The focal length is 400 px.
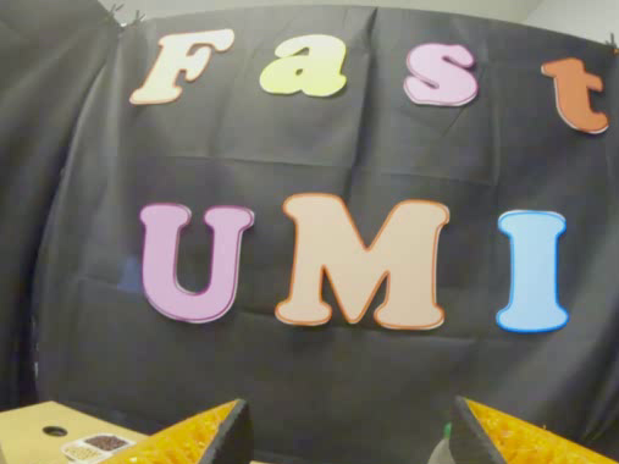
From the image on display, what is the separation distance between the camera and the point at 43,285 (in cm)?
92.9

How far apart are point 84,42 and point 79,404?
4.320 ft

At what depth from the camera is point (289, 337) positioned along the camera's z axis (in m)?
0.835

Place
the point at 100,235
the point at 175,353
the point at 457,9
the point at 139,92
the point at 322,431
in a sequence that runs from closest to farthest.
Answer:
1. the point at 322,431
2. the point at 175,353
3. the point at 100,235
4. the point at 139,92
5. the point at 457,9

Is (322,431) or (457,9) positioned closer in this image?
(322,431)

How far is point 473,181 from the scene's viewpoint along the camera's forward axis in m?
0.861

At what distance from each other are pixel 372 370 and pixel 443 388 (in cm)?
16.0

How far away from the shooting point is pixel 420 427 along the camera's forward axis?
74.0 centimetres

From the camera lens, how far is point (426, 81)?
3.165 ft

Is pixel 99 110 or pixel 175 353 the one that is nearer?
pixel 175 353

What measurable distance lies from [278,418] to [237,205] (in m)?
0.564

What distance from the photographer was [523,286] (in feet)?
2.524

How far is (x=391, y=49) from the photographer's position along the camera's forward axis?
1002 millimetres

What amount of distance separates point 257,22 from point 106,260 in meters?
0.923

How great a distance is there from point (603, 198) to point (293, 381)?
0.891m

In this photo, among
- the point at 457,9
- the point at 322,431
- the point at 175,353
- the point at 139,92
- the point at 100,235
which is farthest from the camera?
the point at 457,9

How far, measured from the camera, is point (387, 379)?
2.547 feet

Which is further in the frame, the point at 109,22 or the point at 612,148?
the point at 109,22

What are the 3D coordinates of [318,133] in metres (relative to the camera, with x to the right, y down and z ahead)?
(0.016, -0.274, 0.950)

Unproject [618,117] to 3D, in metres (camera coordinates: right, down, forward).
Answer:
(0.831, -0.381, 0.820)

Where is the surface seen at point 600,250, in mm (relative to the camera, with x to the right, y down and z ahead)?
(673, 44, 757)

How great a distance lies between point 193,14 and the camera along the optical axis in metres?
1.175

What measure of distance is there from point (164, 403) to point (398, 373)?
0.564 m
